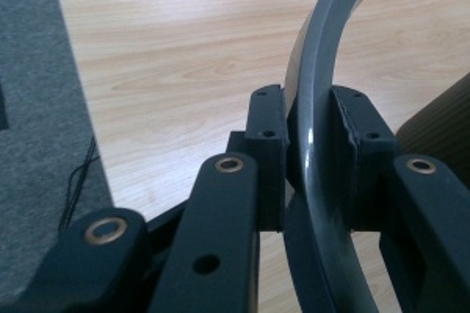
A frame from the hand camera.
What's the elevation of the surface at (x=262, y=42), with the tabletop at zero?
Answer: 0.0 inches
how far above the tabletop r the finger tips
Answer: 10.4 inches
